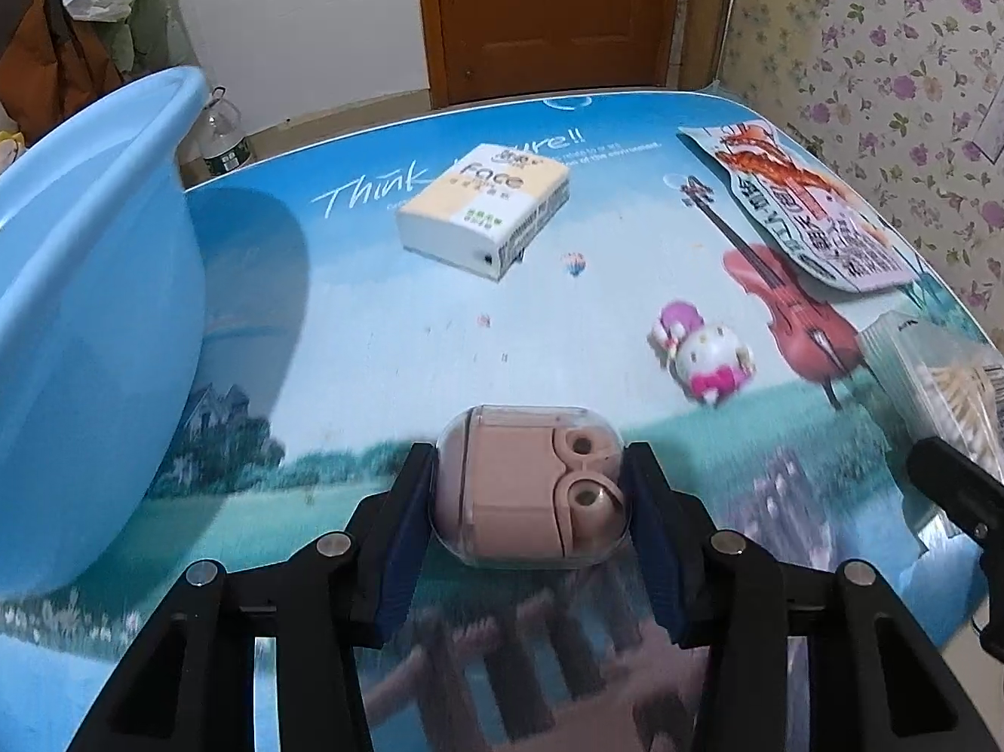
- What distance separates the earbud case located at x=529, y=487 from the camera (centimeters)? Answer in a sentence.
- The earbud case located at x=529, y=487 lies at roughly 9.6 centimeters from the camera.
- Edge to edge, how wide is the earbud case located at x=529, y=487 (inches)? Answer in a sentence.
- A grasp on the earbud case located at x=529, y=487 requires a jaw opening of about 1.6 inches.
